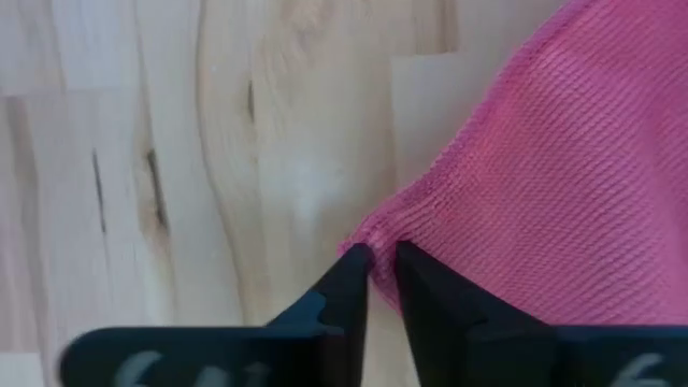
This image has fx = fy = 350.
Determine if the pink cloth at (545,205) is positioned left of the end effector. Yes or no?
no
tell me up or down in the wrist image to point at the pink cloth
Needs to go up.
